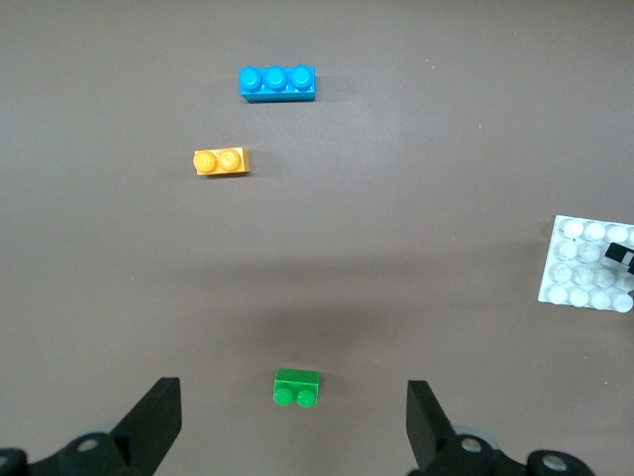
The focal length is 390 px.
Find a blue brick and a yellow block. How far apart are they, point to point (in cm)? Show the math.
Blue brick: at (275, 83), depth ≈ 47.2 cm
Yellow block: at (214, 161), depth ≈ 50.1 cm
Difference across the image ≈ 12.2 cm
Depth difference = 50.1 − 47.2 = 2.9 cm
Total distance = √(difference across the image² + depth difference²) = √(12.2² + 2.9²) = 12.5 cm
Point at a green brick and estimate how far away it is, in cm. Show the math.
Location: (295, 386)
Edges: (275, 386), (318, 390)
Size in pixels = √((318 − 275)² + (390 − 386)²) = 43 px
Actual size ≈ 6.2 cm
Depth = focal length × actual size ÷ size in pixels = 390 × 6.2 ÷ 43 = 56.2 cm
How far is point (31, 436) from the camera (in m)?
0.605
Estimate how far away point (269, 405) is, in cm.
59.3
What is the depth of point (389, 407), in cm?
59.2
